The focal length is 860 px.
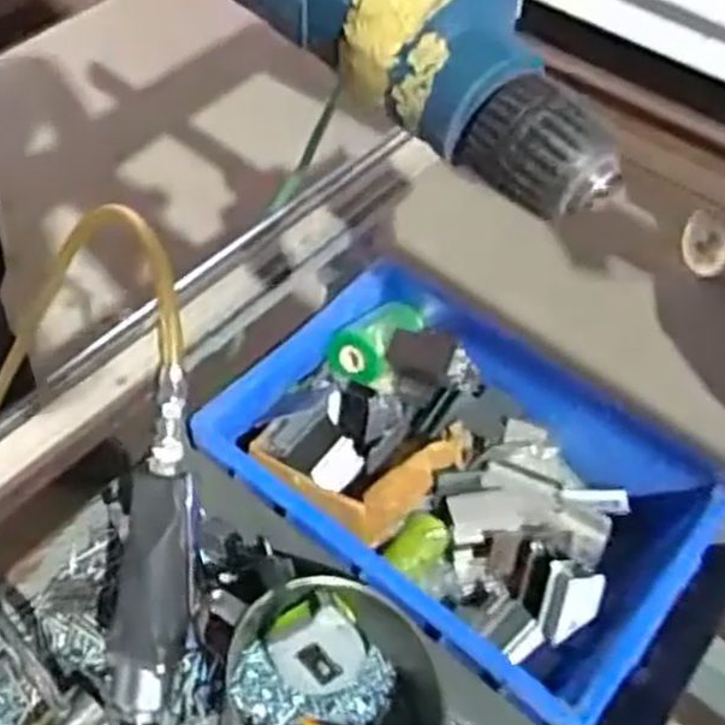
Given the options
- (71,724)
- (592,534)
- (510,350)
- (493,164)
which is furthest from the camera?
(510,350)

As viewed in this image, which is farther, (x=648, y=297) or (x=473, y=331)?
(x=648, y=297)

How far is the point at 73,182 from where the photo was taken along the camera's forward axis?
164.4cm

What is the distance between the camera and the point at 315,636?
59.7 centimetres

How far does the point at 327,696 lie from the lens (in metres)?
0.620

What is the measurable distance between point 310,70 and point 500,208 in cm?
51.5

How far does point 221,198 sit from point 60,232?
0.325m

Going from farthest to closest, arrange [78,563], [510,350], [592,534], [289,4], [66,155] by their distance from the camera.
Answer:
1. [66,155]
2. [510,350]
3. [592,534]
4. [78,563]
5. [289,4]

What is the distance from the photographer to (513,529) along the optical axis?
2.318 feet

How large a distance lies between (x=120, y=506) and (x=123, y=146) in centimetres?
135.4

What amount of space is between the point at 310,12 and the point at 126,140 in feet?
5.083

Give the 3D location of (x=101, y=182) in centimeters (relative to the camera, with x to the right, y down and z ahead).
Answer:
(-52.5, -36.4, 168.2)

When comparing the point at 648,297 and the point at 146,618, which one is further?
the point at 648,297

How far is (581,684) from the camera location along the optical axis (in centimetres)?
62.1

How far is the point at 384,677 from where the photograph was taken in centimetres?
63.7

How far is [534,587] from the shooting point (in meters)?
0.686

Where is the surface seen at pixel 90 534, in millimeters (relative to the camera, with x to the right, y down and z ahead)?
(-220, 139, 667)

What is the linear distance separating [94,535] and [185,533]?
0.142 metres

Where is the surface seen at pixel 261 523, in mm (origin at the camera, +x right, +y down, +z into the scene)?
(-85, 133, 703)

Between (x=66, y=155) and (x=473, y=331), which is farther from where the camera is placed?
(x=66, y=155)

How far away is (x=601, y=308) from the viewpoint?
1.853 meters

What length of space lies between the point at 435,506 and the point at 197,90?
143.7 centimetres

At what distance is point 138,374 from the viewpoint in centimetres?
58.1
